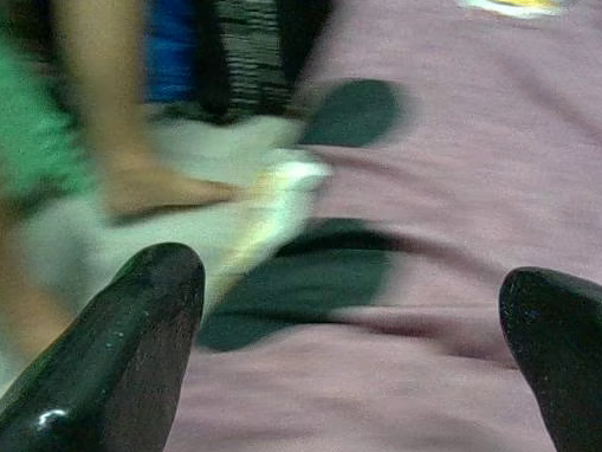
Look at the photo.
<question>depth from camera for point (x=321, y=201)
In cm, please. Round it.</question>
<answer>around 25 cm</answer>
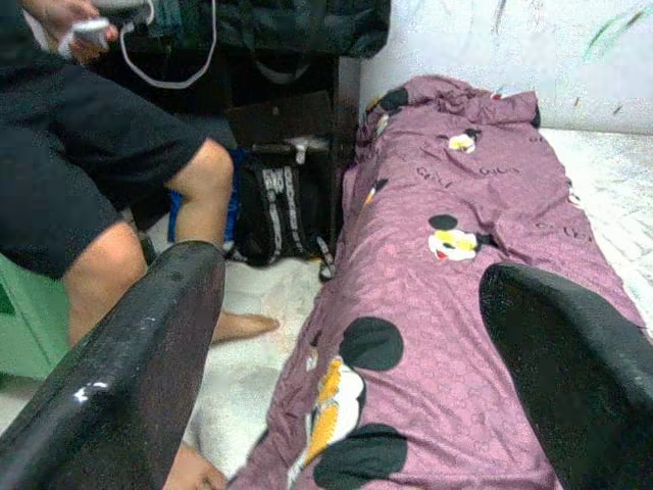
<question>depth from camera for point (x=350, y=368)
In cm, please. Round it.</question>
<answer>around 54 cm</answer>
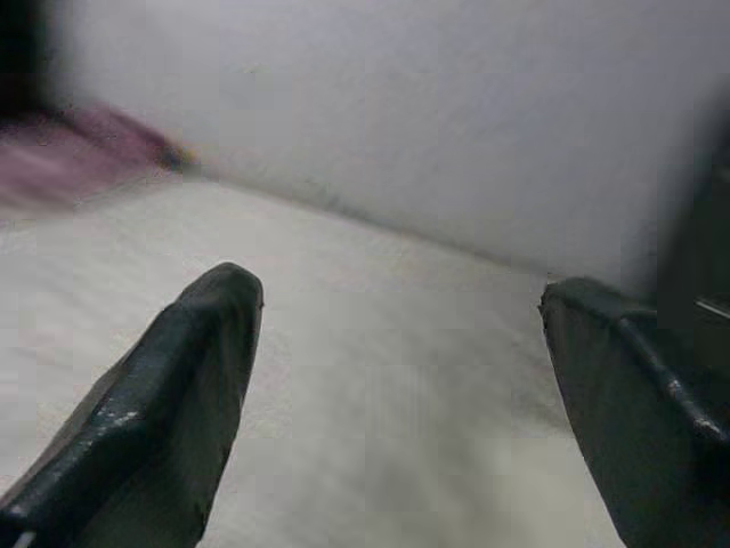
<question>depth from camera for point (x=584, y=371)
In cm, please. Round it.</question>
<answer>around 8 cm</answer>
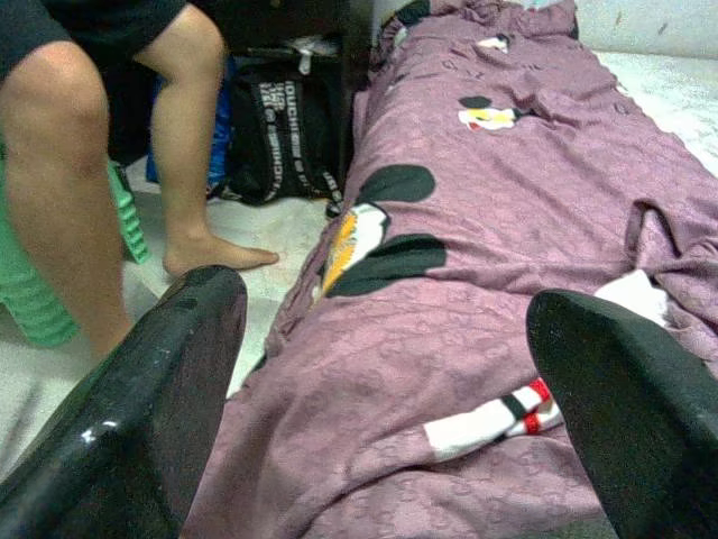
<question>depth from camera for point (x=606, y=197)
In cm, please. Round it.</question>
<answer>around 49 cm</answer>
